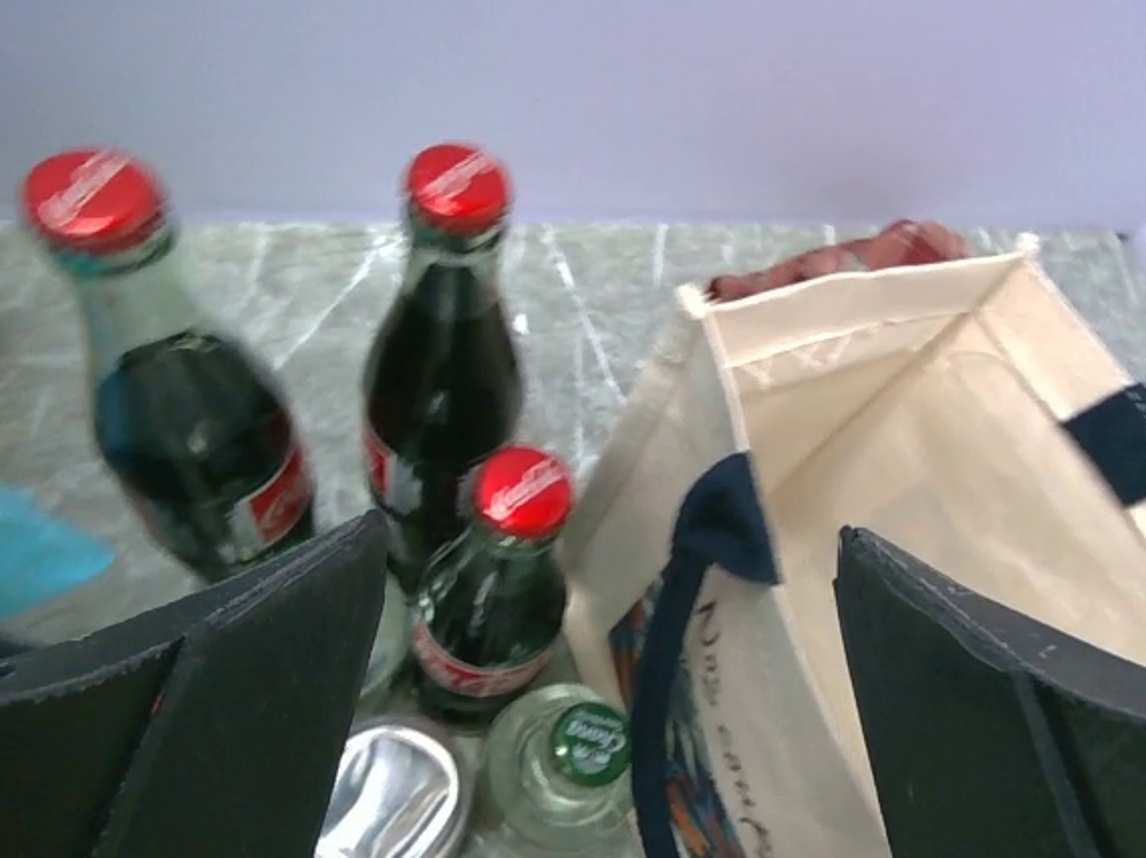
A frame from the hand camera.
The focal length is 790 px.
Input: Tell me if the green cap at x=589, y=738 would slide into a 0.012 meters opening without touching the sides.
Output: no
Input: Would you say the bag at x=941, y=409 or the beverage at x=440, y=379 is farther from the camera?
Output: bag
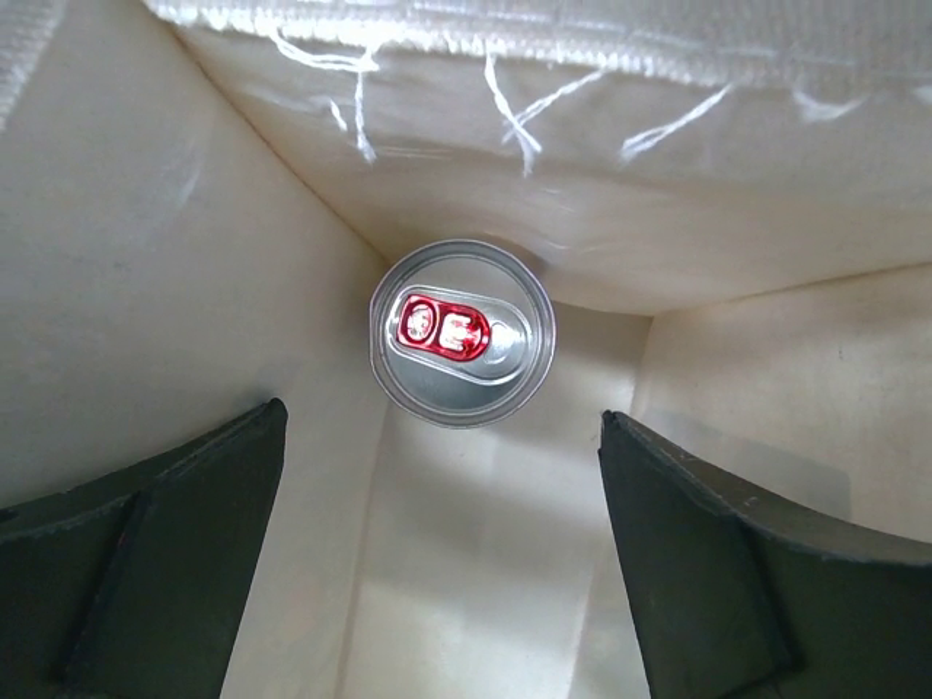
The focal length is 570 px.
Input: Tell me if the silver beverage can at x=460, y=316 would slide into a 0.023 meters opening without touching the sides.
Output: no
